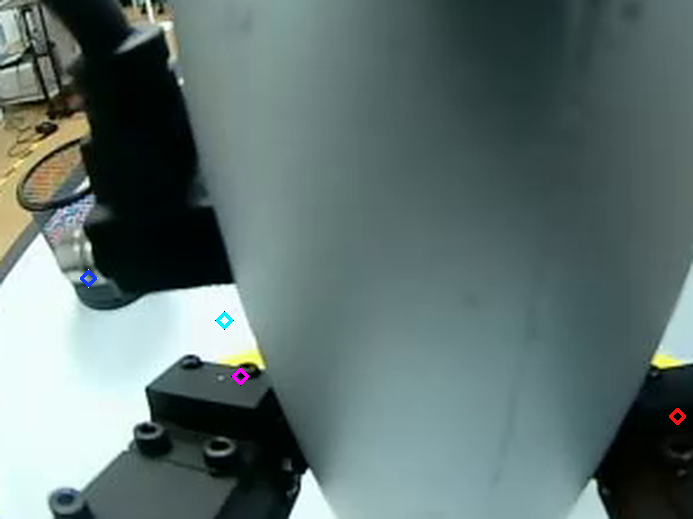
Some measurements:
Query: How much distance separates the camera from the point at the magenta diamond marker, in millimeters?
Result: 92 millimetres
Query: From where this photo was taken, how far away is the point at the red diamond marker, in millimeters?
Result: 68 millimetres
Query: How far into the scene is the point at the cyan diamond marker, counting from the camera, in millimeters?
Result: 321 millimetres
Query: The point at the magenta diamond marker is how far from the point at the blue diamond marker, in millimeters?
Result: 283 millimetres
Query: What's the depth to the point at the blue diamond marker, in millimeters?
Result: 322 millimetres
